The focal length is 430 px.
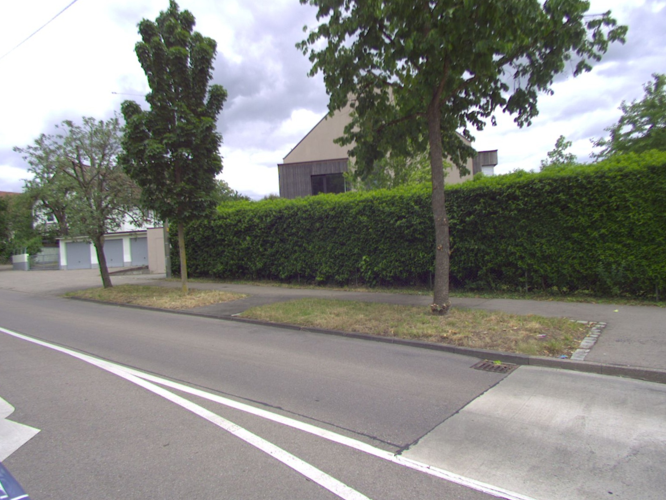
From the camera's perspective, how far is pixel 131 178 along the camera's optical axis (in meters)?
14.5

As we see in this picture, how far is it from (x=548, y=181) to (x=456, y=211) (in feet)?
7.46

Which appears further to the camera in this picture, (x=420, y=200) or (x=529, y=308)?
(x=420, y=200)

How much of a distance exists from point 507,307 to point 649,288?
296cm

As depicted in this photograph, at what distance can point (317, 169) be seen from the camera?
86.7ft

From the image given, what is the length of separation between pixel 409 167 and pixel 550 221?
7584 millimetres

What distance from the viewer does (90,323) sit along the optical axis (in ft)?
31.3

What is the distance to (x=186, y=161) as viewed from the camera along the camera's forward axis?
11.7 m

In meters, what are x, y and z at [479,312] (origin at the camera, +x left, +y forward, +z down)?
(-2.83, 8.39, 1.17)

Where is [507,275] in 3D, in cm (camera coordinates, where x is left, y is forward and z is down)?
(-483, 1199, 70)

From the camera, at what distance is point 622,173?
29.9 feet

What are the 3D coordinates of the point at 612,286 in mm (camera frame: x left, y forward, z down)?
(-6033, 9378, 756)

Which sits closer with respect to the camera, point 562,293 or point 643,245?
point 643,245

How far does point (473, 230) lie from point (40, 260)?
4137cm

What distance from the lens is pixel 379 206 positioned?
12820 mm

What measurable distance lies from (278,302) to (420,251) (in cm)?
418

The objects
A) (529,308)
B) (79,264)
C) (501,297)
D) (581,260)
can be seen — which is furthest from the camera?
(79,264)

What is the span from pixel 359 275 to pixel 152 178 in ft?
22.6

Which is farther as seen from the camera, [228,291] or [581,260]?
[228,291]

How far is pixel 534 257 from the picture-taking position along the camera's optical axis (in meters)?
10.3

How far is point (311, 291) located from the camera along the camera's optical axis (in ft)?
44.3

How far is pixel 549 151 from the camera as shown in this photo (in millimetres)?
15637

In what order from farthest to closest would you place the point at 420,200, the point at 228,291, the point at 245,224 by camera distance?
the point at 245,224 → the point at 228,291 → the point at 420,200
